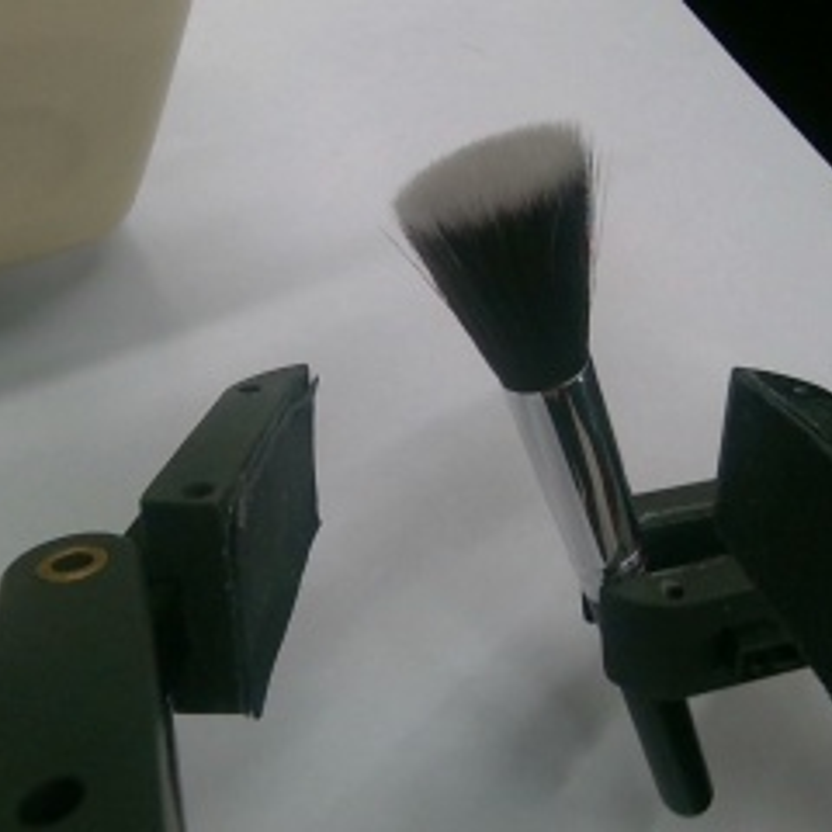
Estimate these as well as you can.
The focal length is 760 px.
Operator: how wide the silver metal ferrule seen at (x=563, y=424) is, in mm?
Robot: 12 mm
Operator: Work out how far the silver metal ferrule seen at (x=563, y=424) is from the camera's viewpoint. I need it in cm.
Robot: 11.0 cm
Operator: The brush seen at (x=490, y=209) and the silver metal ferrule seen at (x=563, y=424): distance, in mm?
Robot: 34 mm
